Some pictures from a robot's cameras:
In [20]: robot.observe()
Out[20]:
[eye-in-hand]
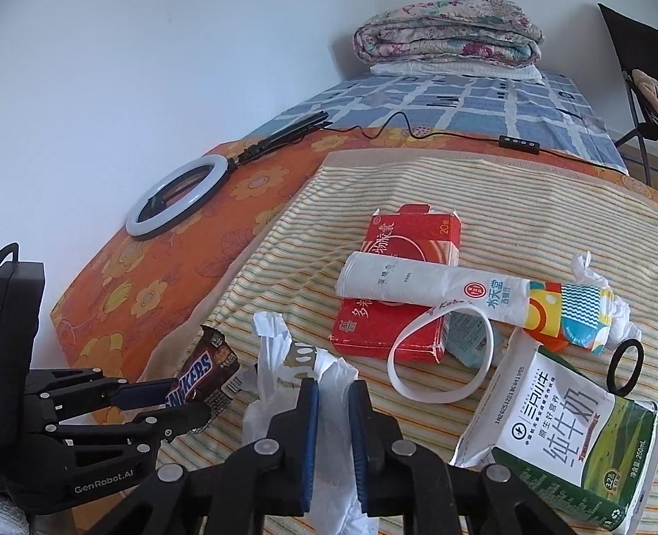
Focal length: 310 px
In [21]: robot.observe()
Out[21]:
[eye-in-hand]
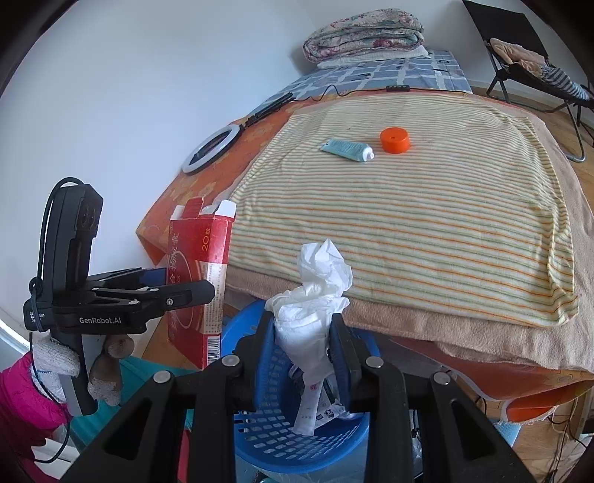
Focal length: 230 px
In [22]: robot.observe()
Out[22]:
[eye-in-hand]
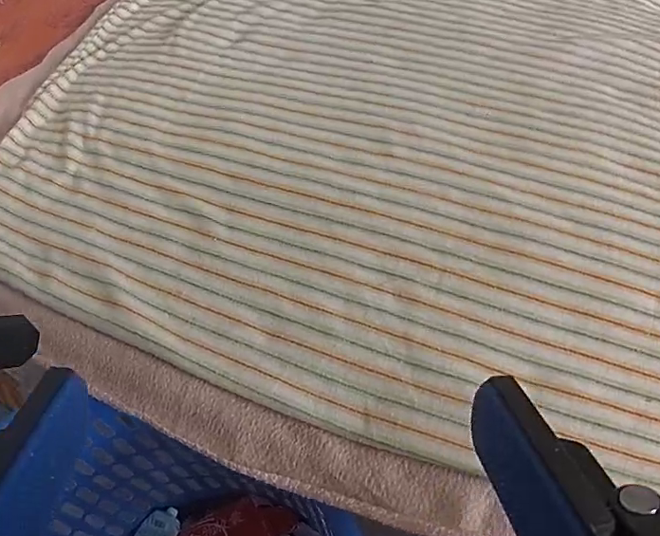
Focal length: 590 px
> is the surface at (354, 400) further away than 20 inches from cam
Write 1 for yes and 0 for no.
0
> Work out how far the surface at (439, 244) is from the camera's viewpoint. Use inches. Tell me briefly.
10.5 inches or so.
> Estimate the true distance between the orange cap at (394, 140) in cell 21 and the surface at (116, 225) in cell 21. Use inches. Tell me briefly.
Close to 35.1 inches.
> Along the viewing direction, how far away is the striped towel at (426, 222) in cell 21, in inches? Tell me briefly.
I'd estimate 8.7 inches.
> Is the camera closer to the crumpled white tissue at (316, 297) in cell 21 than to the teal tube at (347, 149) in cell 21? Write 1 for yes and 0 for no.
1
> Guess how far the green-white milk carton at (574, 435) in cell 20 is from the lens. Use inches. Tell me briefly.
I'd estimate 4.5 inches.
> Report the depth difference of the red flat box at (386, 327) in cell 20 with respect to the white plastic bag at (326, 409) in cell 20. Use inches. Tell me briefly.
Something like 3.4 inches.
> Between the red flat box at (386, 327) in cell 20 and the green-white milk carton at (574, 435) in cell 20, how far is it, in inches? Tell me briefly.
Close to 5.6 inches.
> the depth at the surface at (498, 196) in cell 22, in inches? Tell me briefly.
Maybe 10.8 inches.
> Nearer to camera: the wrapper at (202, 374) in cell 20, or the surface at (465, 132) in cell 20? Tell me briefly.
I'd say the wrapper at (202, 374) in cell 20.
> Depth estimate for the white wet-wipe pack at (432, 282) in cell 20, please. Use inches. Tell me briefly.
That's 7.8 inches.
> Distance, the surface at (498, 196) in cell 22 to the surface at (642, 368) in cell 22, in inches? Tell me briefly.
Roughly 4.2 inches in a straight line.
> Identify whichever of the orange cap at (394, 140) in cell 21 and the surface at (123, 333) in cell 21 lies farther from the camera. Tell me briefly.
Farther: the orange cap at (394, 140) in cell 21
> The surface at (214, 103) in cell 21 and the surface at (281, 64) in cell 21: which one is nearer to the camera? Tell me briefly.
Looks like the surface at (214, 103) in cell 21.
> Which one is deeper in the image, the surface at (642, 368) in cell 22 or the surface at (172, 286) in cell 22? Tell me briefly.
The surface at (172, 286) in cell 22 is deeper.
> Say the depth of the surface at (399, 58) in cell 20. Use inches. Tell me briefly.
Estimated at 40.6 inches.
